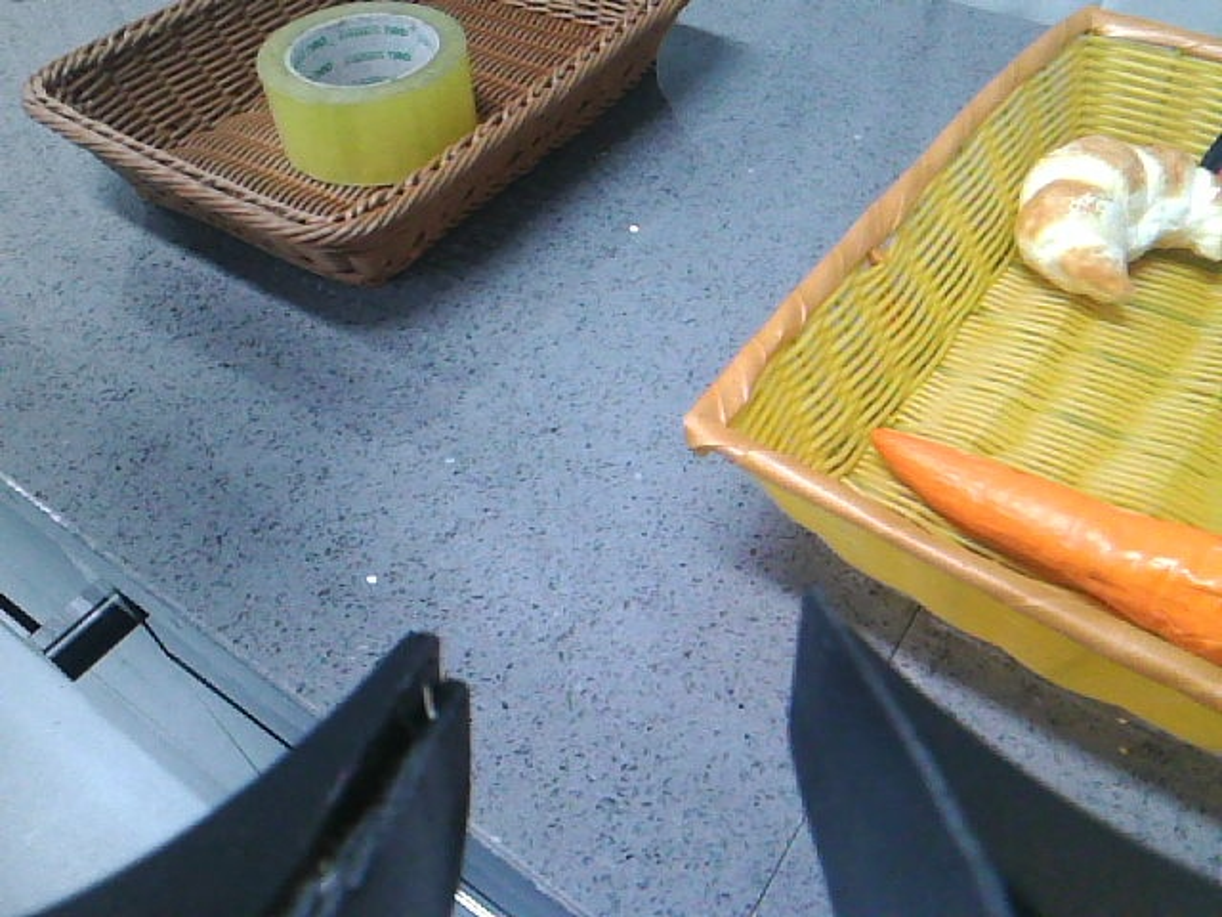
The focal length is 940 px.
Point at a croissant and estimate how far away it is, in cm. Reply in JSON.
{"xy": [1104, 199], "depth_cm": 41.9}
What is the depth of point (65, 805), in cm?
113.7
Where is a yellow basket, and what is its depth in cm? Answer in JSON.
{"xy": [923, 329], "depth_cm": 40.9}
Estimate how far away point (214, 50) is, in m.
0.559
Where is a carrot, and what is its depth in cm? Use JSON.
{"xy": [1152, 568], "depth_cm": 29.6}
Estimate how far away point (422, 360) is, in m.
0.440
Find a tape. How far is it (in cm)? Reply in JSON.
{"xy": [333, 62], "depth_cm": 53.5}
